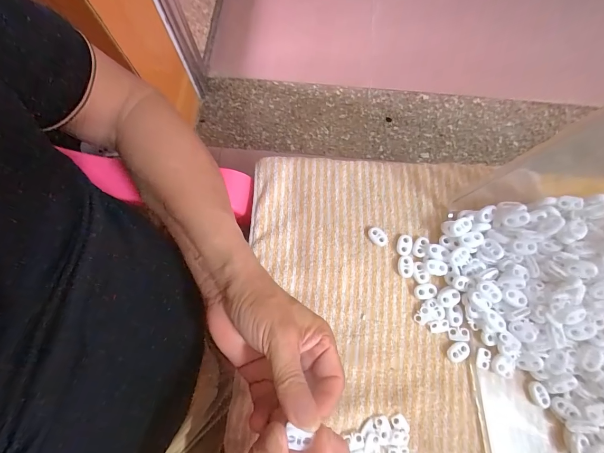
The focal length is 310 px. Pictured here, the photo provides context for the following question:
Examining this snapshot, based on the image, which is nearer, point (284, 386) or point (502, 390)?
point (284, 386)

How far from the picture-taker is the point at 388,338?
0.309 m

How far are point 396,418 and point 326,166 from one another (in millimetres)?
262

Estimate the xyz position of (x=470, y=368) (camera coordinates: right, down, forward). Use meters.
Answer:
(0.161, 0.136, 0.300)

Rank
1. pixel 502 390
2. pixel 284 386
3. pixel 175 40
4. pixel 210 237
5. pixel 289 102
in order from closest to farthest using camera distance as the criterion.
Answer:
pixel 284 386 < pixel 210 237 < pixel 502 390 < pixel 175 40 < pixel 289 102

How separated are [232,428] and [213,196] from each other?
21.1 centimetres

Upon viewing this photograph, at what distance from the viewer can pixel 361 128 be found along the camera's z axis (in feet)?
3.154

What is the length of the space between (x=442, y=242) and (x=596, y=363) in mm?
157

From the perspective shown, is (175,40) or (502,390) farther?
(175,40)

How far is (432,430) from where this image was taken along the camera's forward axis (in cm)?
28.6

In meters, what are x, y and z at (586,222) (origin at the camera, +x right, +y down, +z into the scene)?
(0.263, -0.004, 0.290)

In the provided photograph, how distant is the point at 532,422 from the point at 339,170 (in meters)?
0.302

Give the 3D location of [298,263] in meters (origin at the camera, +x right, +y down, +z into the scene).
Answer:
(-0.004, 0.039, 0.328)

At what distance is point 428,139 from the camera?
0.965 metres

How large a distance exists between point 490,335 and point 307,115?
81.9cm

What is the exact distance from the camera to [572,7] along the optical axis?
0.829 meters

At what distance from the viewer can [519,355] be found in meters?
0.289

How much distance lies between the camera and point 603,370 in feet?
0.879

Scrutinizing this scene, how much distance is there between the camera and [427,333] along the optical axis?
0.310 metres

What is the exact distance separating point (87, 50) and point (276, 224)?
228mm

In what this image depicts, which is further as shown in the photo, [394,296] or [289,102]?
[289,102]

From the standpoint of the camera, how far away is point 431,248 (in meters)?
0.322

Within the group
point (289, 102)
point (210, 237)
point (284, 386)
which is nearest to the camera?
point (284, 386)
